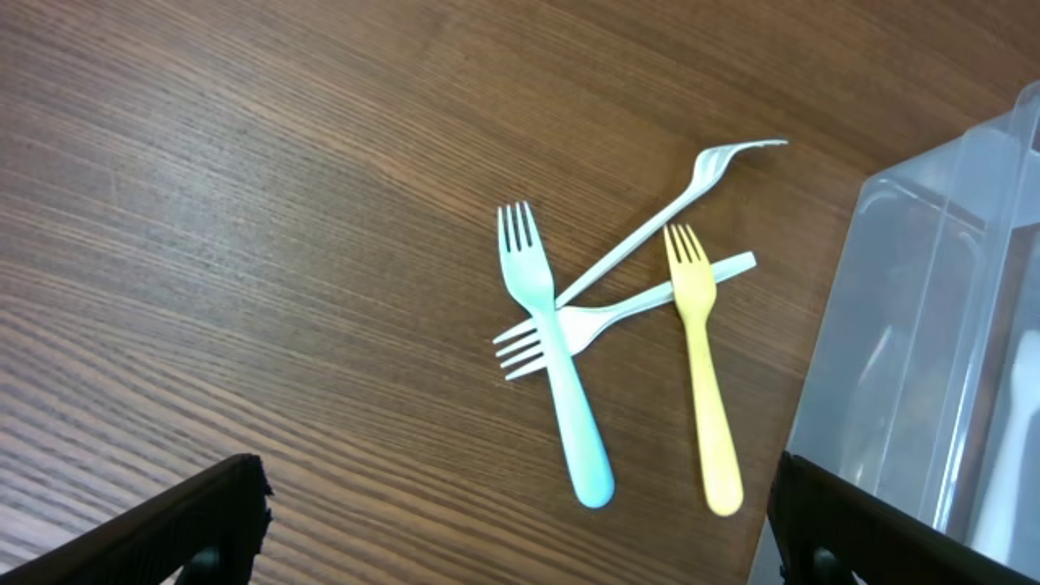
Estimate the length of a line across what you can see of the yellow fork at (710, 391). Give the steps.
Actual size ≈ 15.6 cm
Endpoints: (684, 227), (730, 514)
Apparent size = sqrt((730 - 684)^2 + (514 - 227)^2) = 291 px
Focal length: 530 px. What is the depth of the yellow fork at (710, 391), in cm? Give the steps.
Distance = focal length * actual size / apparent size = 530 * 15.6 / 291 = 28.4 cm
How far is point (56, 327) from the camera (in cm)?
22.7
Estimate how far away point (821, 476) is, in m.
0.081
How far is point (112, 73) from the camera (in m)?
0.245
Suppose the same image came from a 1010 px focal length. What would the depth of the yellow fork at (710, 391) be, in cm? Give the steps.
Distance = focal length * actual size / apparent size = 1010 * 15.6 / 291 = 54.1 cm
